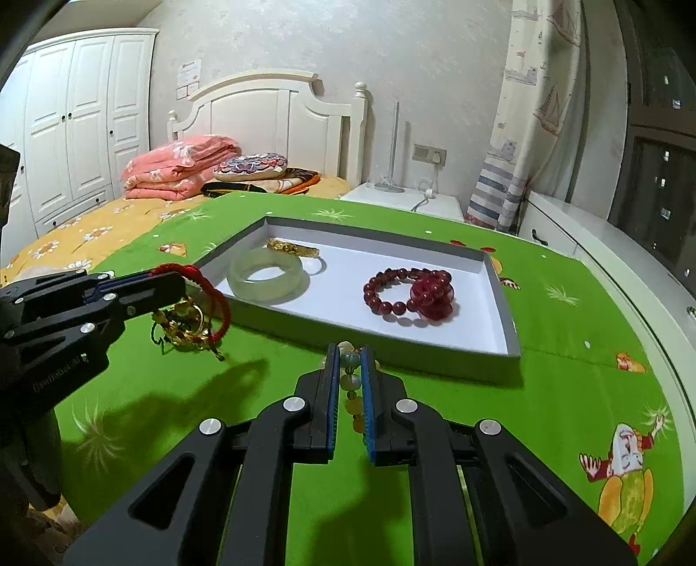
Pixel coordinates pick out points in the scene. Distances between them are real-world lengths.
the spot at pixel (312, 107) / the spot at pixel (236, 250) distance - 133.0 cm
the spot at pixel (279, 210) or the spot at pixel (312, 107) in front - The spot at pixel (279, 210)
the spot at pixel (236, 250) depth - 29.7 cm
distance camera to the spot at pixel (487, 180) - 95.7 cm
